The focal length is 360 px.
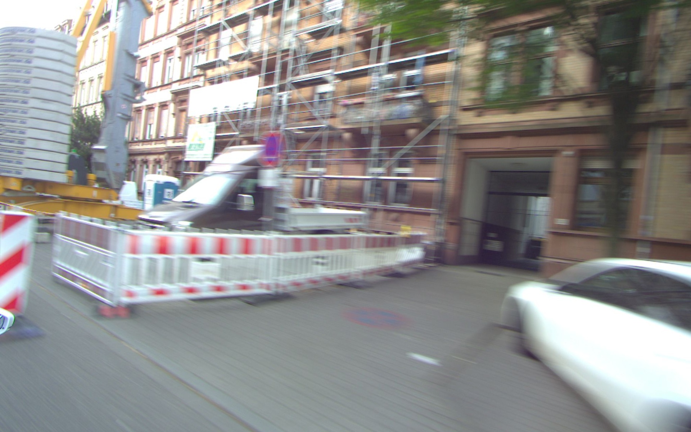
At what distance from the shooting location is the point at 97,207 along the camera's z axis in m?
12.3

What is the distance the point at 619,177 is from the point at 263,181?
6.58m

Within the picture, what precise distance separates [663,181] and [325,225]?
8.68 metres

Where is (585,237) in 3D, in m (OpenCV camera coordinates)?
(6.66, 0.32, 9.91)

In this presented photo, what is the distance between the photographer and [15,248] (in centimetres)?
370

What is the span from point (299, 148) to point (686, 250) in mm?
13759

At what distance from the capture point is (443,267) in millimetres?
11607

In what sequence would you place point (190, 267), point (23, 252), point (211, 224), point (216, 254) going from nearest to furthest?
1. point (23, 252)
2. point (216, 254)
3. point (211, 224)
4. point (190, 267)

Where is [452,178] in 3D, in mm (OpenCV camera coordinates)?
(3633, -1565, 12287)

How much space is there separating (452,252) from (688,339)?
9.85 meters

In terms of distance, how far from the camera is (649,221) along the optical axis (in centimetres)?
914

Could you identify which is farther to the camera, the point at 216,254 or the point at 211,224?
the point at 211,224

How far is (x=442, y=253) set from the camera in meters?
12.2

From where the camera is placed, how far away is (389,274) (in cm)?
912

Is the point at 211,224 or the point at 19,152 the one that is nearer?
the point at 211,224

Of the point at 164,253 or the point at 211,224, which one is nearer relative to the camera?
the point at 164,253

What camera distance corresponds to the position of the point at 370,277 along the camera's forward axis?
26.6ft

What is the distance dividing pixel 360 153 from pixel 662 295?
12.3m

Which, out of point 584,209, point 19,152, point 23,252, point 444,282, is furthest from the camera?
point 584,209

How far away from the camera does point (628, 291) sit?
2.91 metres

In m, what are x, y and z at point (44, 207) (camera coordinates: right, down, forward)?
(-8.84, -0.52, 10.36)

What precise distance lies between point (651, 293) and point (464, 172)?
32.1ft

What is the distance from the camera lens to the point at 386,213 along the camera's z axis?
1361cm
